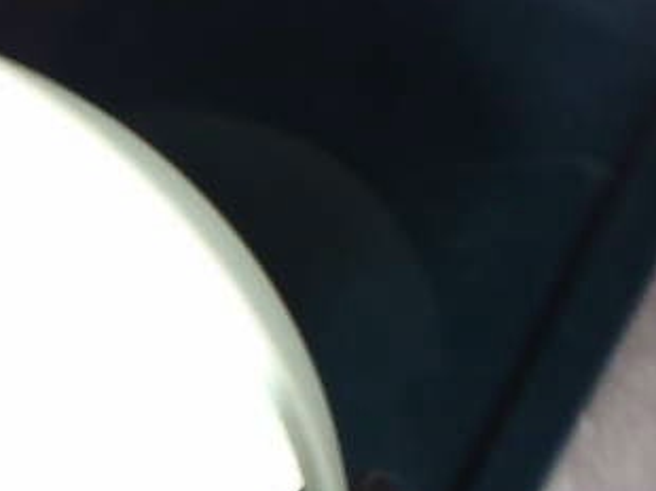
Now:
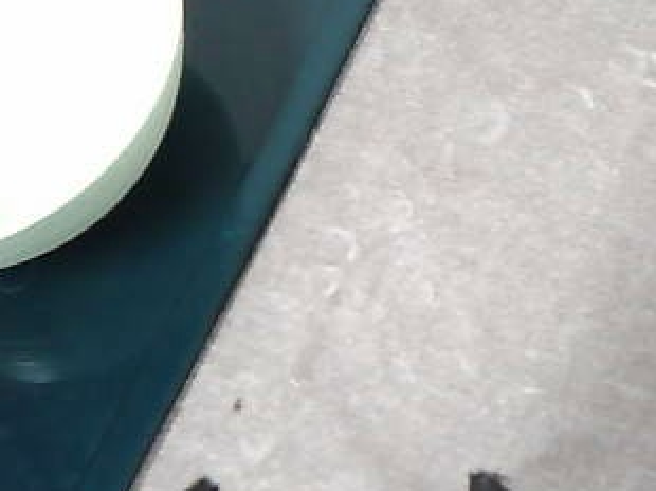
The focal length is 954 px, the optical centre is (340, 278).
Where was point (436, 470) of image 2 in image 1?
out of view
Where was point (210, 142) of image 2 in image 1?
[374, 435]
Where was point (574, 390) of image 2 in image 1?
out of view
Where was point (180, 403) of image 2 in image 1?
out of view
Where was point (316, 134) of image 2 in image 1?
[581, 426]
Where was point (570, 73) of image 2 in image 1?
out of view
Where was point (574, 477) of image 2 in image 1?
out of view
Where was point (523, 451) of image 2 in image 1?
out of view
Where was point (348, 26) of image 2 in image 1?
out of view
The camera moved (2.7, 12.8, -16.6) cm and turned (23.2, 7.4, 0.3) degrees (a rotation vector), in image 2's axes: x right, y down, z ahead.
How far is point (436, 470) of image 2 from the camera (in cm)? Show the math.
Same point in image 1: out of view, so can't triangulate
Depth ≈ 26.5 cm
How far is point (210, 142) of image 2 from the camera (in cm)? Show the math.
Same point in image 1: (374, 435)
Lens distortion: small
Without the rotation = (374, 435) rotated by (-23.2, -7.4, -0.3) degrees = (246, 889)
Shift in y = 889 - 142 = 747 px
Pixels from centre = 889 - 278 = 611 px
Depth = (focal length * move down - pixels from centre * move ahead) / shift = (954 * 12.8 - 611 * (-16.6)) / 747 = (12211.2 - (-10142.6)) / 747 = 22353.8 / 747 = 29.9 cm
